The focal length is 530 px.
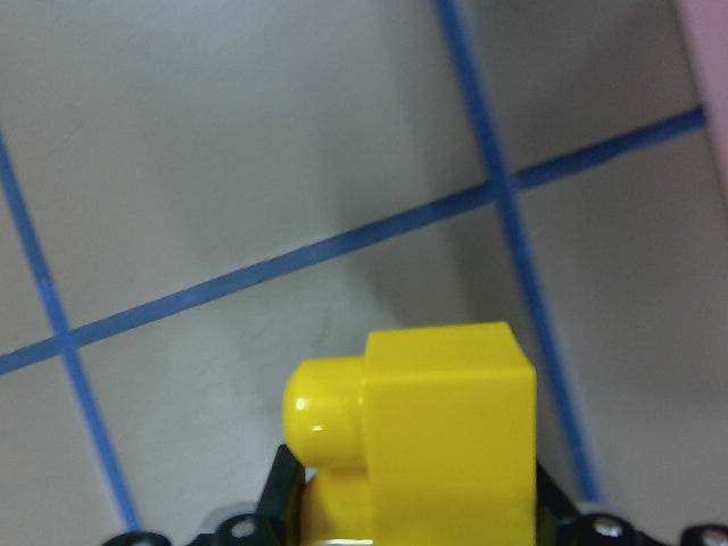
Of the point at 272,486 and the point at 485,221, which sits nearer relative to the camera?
the point at 272,486

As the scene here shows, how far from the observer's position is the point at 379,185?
262 millimetres

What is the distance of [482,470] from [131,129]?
9.41 inches

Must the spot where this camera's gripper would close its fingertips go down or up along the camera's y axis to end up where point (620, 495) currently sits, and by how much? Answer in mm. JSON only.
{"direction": "down", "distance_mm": 54}

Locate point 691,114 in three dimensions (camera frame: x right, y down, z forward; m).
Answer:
(0.152, -0.075, 0.246)

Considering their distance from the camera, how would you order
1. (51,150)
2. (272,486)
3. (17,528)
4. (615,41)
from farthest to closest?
(17,528), (51,150), (615,41), (272,486)

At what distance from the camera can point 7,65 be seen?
0.887 ft

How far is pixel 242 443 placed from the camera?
280 millimetres

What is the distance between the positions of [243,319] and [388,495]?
0.546 ft

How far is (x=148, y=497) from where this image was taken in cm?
28.7

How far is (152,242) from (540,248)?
19.7cm

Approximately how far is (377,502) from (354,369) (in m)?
0.034

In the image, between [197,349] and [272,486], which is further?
[197,349]

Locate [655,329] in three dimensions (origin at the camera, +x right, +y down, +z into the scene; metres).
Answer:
(0.141, 0.026, 0.257)

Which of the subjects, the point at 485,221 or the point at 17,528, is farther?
the point at 17,528

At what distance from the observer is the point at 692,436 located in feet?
0.855

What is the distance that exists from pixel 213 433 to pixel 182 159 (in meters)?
0.144

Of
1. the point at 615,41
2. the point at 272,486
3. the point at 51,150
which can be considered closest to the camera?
the point at 272,486

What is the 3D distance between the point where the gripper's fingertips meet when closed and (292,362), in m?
0.125

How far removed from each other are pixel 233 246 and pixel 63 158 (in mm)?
100

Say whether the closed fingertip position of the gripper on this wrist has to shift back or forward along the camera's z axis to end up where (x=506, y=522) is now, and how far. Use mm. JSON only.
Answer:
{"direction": "back", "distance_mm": 38}

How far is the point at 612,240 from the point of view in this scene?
255 millimetres

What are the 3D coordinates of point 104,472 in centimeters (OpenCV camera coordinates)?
(-14.4, 10.8, 28.8)

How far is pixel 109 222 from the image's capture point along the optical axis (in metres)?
0.274

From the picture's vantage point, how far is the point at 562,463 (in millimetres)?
267

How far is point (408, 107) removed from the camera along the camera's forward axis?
25.7cm

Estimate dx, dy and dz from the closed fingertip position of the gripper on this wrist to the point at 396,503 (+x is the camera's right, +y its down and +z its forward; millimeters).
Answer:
(-6, -4, -36)
